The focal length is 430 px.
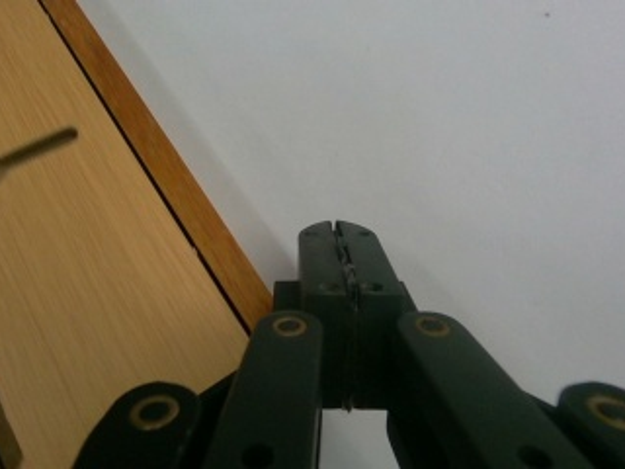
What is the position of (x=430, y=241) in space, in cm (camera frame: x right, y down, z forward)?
(3.8, 0.2, 13.7)

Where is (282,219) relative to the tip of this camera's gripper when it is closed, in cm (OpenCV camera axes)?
(-1.5, -1.1, 2.0)

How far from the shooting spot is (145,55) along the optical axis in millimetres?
150

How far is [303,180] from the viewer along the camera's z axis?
139 millimetres

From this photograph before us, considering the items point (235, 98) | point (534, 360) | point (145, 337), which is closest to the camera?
point (145, 337)

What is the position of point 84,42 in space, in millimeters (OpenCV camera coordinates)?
(-68, -58, 124)

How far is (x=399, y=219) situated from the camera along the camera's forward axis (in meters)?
0.138

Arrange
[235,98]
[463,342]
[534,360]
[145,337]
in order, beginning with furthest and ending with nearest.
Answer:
[235,98] > [534,360] > [145,337] > [463,342]

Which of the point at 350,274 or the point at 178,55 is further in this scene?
the point at 178,55

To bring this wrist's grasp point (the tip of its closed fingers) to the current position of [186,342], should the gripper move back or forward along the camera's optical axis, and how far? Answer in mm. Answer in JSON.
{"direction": "back", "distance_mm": 19}

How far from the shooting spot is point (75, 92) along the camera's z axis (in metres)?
0.115

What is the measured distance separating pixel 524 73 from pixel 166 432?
7.13 inches

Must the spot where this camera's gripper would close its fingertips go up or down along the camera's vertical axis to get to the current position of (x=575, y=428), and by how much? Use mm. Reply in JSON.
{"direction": "down", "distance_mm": 18}

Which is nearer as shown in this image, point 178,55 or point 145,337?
point 145,337

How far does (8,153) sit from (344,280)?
0.302 feet

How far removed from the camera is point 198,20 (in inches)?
6.28

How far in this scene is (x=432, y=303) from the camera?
12.8 centimetres

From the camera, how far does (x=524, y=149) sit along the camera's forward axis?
156 mm

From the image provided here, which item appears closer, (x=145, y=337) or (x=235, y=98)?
(x=145, y=337)

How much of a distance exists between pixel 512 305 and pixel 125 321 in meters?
0.110

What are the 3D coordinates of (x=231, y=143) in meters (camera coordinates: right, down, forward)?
(-0.027, -0.030, 0.142)

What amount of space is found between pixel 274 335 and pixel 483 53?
157 millimetres

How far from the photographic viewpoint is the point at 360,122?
151 millimetres

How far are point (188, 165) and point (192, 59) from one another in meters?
0.044

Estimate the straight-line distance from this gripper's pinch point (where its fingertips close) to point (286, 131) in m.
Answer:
0.055

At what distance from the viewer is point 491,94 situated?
0.540ft

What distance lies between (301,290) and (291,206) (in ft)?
0.201
